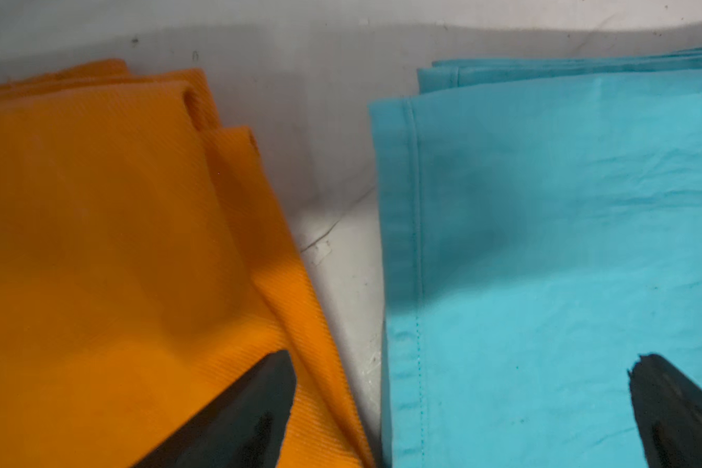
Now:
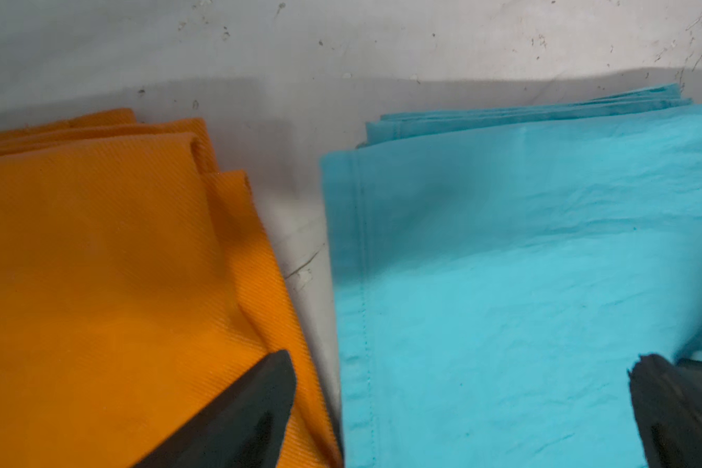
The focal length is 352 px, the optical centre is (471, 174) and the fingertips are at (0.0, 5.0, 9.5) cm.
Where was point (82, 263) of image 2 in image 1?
[73, 232]
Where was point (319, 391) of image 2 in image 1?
[342, 373]
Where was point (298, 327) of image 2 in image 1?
[317, 304]
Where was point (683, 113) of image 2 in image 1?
out of view
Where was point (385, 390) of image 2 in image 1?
[436, 369]
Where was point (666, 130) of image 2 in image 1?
out of view
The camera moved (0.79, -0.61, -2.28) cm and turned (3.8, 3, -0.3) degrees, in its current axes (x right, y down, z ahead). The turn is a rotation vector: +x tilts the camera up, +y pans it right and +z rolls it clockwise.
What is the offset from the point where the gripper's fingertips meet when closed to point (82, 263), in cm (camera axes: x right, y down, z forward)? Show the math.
Match in image 1: (73, 232)
Lens distortion: small
Without the rotation = (73, 232) rotated by (-3.8, -3, 0.3) degrees = (22, 259)
Parallax in x = 22 - 82 = -60 px
Pixels from centre = 22 - 471 = -449 px
Depth = (focal length · move right - pixels from centre · move ahead) / parallax = (352 · 0.79 - (-449) · (-2.28)) / (-60) = (278.08 - 1023.72) / (-60) = -745.64 / (-60) = 12.4 cm
Right of the camera ≈ -13.8 cm
Down from the camera ≈ 3.0 cm
From the fingertips = (right, down, depth) - fingertips = (-13.8, 3.0, 12.4) - (0.0, 5.0, 9.5) = (-13.8, -2.0, 2.9) cm
Would closing now pinch that exact spot? no
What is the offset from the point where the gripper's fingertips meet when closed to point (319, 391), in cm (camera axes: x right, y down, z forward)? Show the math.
Match in image 1: (342, 373)
Lens distortion: small, but non-square pixels can throw off triangulation
Depth by eye ≈ 16.2 cm
Right of the camera ≈ -7.0 cm
Down from the camera ≈ 9.4 cm
From the fingertips = (right, down, depth) - fingertips = (-7.0, 9.4, 16.2) - (0.0, 5.0, 9.5) = (-7.0, 4.4, 6.7) cm
Would closing now pinch that exact spot? no
